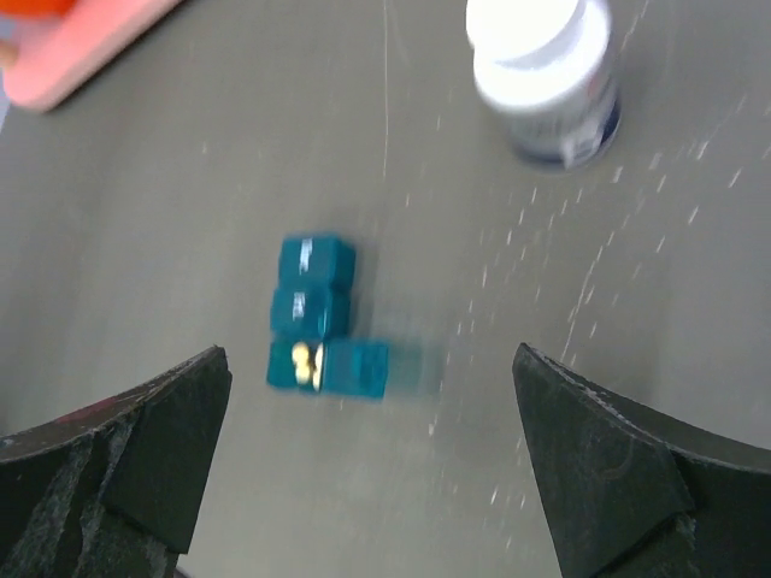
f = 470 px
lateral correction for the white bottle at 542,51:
Right
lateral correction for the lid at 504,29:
Right
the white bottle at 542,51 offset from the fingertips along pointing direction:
3.2 inches
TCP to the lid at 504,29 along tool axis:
3.6 inches
